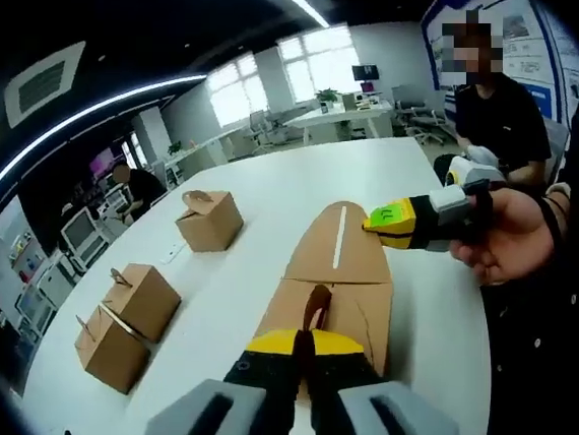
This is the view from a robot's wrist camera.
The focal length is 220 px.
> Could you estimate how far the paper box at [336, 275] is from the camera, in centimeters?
I'd say 16.9 cm.
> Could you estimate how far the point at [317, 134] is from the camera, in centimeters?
I'd say 336.0 cm.
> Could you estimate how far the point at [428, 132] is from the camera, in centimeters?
I'd say 295.9 cm.
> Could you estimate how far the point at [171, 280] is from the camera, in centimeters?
I'd say 37.5 cm.
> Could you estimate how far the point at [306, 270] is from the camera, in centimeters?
I'd say 17.9 cm.
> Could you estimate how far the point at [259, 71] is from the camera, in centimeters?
I'd say 411.9 cm.
